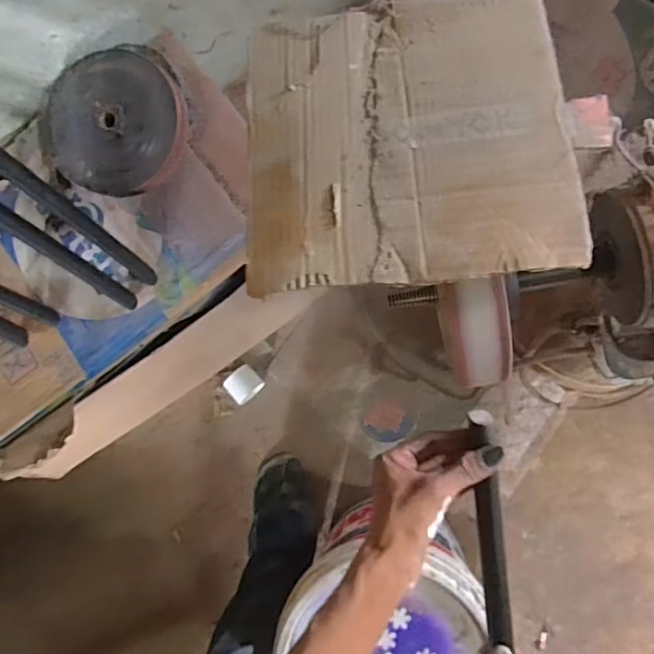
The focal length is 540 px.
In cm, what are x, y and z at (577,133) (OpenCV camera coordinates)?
(16.6, -12.8, 34.2)

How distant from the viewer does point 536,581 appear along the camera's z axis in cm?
106.7

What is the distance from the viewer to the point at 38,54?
0.758 meters

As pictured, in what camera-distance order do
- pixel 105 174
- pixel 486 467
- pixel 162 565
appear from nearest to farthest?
pixel 486 467 < pixel 105 174 < pixel 162 565

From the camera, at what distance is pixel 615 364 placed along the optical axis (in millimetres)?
499

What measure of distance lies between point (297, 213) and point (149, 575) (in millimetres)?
1244

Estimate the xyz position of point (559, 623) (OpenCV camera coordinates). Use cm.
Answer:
(44.2, 55.8, 105.0)

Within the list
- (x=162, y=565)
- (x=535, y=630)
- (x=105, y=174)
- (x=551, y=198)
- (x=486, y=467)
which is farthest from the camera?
(x=162, y=565)

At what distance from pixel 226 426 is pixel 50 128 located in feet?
2.106

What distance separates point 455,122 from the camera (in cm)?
34.6

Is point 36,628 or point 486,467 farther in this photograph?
point 36,628

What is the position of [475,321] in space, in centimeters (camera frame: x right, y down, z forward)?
(10.2, -0.4, 36.5)

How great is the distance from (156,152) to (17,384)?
38.5cm

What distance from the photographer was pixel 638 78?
3.296 feet

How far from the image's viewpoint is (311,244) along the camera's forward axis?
1.151 feet

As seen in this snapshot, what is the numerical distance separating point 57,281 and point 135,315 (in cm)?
13.5

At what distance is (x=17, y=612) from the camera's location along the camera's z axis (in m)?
1.358

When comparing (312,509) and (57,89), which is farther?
(312,509)

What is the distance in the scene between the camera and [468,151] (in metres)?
0.340

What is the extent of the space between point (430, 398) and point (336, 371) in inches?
7.83

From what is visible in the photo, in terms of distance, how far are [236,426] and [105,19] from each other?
2.475ft

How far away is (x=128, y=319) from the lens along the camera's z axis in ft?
2.623

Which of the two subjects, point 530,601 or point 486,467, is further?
point 530,601
